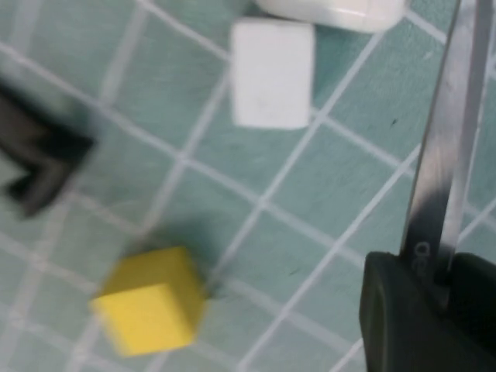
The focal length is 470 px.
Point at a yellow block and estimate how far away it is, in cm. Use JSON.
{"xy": [150, 301], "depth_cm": 20.0}
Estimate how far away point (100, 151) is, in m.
0.208
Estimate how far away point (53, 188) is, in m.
0.204
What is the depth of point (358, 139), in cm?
18.9
